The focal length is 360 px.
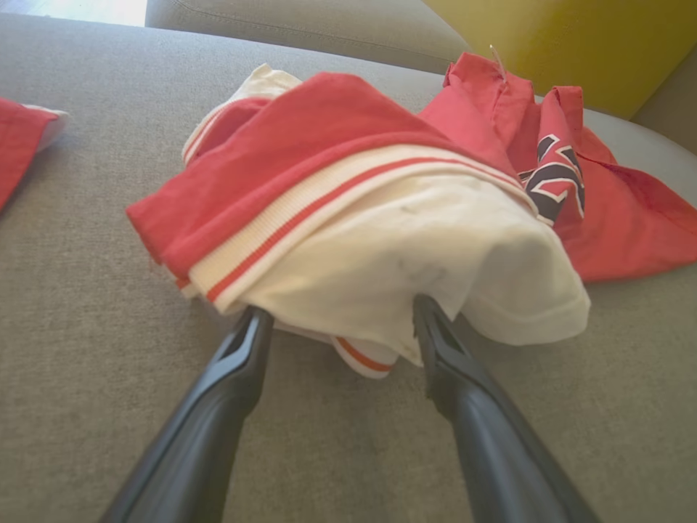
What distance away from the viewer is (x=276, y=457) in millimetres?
112

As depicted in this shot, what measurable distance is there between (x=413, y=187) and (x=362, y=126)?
3.3 cm

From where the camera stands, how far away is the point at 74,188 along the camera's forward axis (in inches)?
5.72

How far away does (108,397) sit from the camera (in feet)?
0.346

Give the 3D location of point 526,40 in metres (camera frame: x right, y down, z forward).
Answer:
(0.301, -0.374, 0.583)

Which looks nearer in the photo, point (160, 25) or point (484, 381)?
point (484, 381)

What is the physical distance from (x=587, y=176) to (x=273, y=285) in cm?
28.1

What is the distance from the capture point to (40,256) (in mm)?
124

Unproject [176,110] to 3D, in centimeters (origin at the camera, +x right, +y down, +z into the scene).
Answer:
(-9.9, -8.7, 19.8)

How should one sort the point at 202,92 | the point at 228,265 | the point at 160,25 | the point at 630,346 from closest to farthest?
the point at 228,265, the point at 630,346, the point at 202,92, the point at 160,25

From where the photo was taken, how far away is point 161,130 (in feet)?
0.601

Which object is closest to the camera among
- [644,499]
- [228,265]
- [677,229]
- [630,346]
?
[228,265]

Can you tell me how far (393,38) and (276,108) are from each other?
1.829ft

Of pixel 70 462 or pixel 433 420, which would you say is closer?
pixel 70 462

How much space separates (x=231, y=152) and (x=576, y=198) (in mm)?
173

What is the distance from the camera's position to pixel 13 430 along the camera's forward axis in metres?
0.094

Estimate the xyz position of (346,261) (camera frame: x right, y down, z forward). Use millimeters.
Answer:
(-1, 0, 96)

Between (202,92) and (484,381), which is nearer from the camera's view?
(484,381)

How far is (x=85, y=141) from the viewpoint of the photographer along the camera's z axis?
164 mm

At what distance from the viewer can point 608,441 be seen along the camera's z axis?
155mm

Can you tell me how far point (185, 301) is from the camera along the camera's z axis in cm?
12.9

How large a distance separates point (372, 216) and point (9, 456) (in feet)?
0.392

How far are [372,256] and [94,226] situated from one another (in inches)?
4.58
